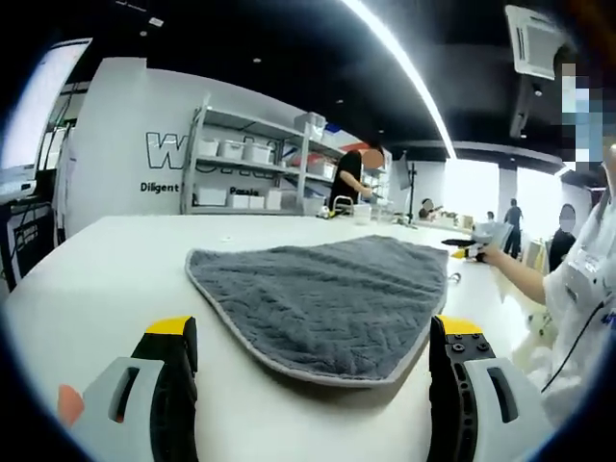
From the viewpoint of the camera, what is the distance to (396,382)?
0.10 metres

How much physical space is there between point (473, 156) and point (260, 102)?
6.03 m

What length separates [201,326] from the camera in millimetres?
143

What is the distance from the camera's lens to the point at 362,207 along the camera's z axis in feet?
4.18

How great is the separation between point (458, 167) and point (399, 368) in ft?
22.79

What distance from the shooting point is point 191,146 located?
6.588 ft

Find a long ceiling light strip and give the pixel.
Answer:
[402, 63]

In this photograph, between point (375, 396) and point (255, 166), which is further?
point (255, 166)

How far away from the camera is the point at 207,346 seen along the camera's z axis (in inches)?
4.79

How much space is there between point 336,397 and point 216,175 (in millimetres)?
2840

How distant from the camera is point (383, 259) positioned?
1.373 ft

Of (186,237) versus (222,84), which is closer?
(186,237)

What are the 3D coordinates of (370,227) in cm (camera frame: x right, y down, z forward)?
(33.0, -1.8, 113.5)

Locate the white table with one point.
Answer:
[106,279]

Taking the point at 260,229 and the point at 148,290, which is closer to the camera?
the point at 148,290

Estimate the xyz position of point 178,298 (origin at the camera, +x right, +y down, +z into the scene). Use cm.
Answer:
(-14.3, 7.3, 17.6)

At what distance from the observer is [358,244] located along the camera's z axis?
567 millimetres

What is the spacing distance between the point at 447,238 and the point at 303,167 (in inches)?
83.19

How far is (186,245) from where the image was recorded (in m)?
0.38
